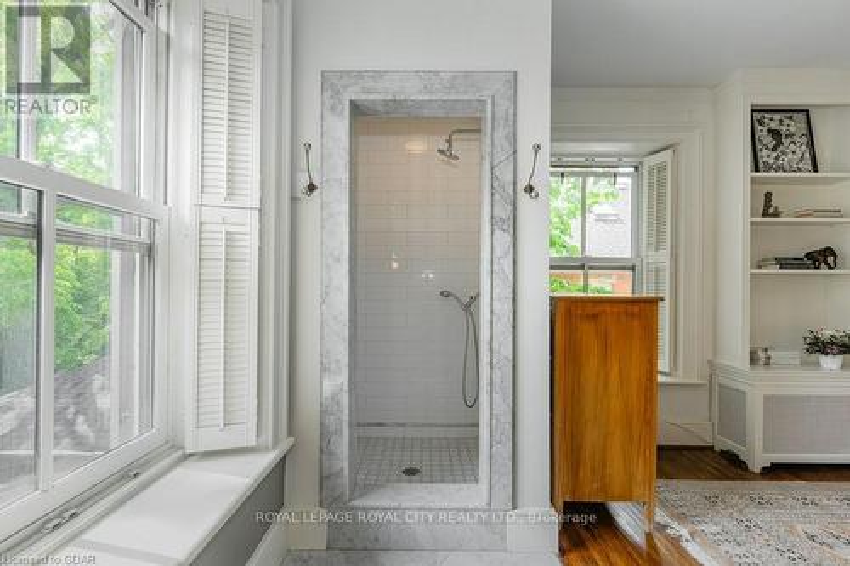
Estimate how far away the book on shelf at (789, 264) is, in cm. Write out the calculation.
Edges: (757, 263), (813, 263)
True span ≈ 39.2 cm
Apparent span = 813 − 757 = 56 px
Focal length ≈ 510 px
Distance = focal length × true span / apparent span = 510 × 39.2 / 56 = 357.0 cm
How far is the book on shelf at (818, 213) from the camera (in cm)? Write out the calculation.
Edges: (794, 212), (842, 212)
True span ≈ 34.0 cm
Apparent span = 842 − 794 = 48 px
Distance = focal length × true span / apparent span = 510 × 34.0 / 48 = 361.2 cm
